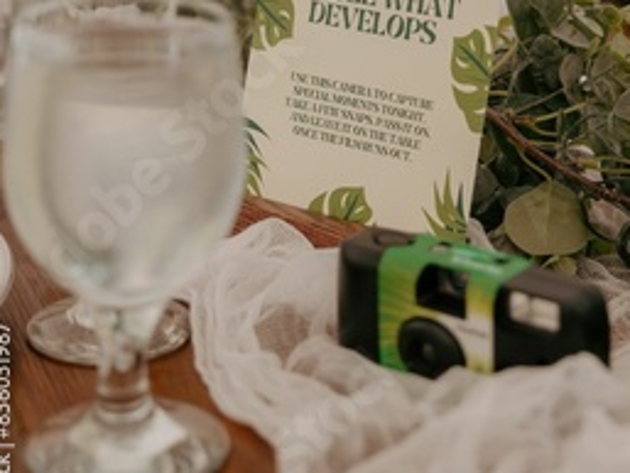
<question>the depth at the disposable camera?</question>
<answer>886 millimeters</answer>
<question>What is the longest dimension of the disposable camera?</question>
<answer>106 millimeters</answer>
